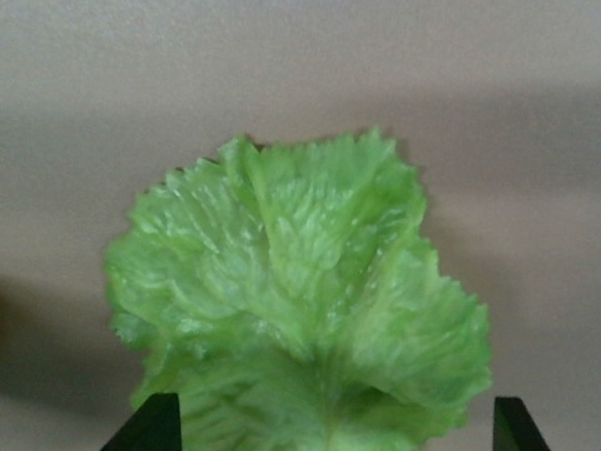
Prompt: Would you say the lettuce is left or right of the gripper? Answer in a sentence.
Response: The lateral correction needed for the lettuce is to the left.

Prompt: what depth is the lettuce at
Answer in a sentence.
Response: The camera sees the lettuce at a depth of 15.9 cm.

